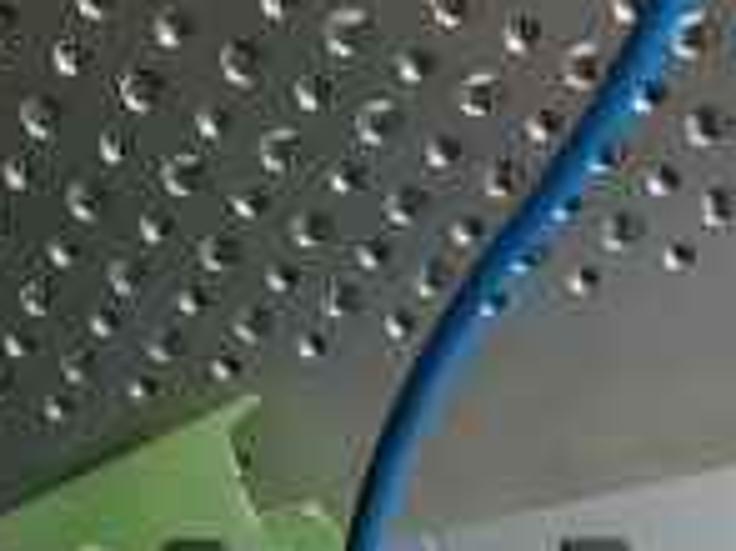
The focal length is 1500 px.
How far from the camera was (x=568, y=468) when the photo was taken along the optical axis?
365 millimetres

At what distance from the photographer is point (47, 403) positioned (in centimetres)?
34.5

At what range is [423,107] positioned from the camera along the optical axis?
0.30 meters

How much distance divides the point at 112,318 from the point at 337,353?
0.05 m

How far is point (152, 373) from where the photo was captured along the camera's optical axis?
33.9 centimetres

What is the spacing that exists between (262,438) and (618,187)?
10.4 cm

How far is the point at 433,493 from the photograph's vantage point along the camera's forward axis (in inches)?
14.58

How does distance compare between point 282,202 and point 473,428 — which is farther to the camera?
point 473,428

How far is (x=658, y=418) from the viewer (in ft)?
1.16

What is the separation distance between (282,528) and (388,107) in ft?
0.41

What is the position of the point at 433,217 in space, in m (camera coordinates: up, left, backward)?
(0.012, -0.013, -0.314)

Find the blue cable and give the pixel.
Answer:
(498,257)

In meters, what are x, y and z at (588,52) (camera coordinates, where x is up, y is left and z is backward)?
(0.042, -0.042, -0.292)

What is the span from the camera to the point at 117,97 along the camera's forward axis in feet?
0.96

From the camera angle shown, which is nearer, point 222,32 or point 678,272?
point 222,32

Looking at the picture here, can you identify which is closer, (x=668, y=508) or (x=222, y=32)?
(x=222, y=32)

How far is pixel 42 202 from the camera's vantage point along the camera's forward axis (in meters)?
0.31

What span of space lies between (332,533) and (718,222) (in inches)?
4.97
